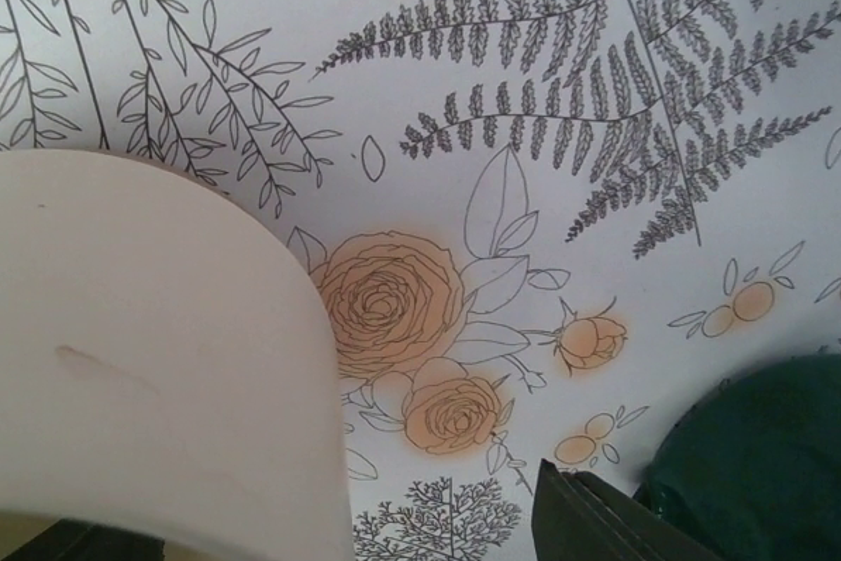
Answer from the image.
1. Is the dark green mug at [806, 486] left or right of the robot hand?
right
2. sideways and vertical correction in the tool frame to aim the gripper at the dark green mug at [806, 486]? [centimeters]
10.4 cm right, then 3.0 cm down
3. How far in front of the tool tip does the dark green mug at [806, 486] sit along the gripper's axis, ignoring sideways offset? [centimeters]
3.9 cm
